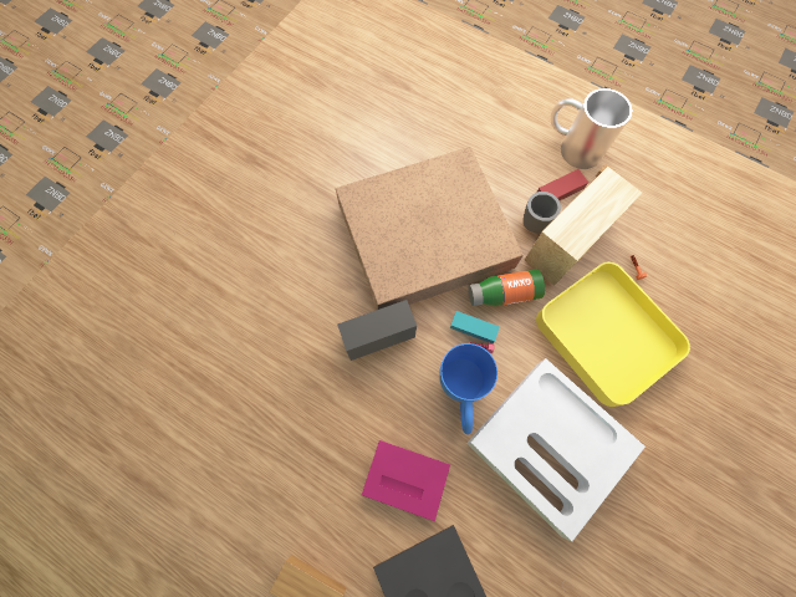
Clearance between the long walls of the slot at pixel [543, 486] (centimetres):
2
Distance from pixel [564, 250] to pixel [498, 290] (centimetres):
10
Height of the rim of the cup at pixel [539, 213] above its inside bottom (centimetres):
4
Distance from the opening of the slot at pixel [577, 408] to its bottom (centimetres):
1
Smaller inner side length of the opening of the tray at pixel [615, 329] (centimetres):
14
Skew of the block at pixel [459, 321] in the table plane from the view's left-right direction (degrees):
21
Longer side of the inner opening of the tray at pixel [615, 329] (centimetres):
16
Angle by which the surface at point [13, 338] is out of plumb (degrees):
90
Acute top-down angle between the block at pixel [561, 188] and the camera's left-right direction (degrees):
28
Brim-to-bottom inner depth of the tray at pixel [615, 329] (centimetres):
3
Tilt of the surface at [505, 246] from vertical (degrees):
90
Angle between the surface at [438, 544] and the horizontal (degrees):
1
